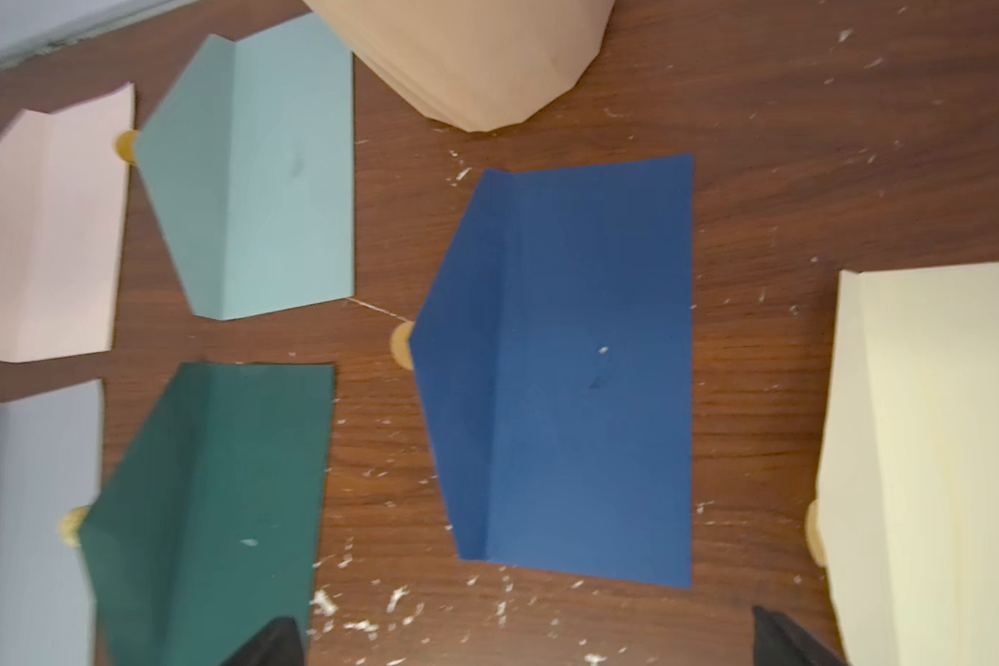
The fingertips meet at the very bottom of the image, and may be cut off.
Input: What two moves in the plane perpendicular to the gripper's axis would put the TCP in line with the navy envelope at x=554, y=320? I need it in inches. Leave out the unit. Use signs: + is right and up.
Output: 1.3, -1.0
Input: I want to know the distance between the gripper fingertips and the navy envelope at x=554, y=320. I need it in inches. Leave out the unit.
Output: 8.9
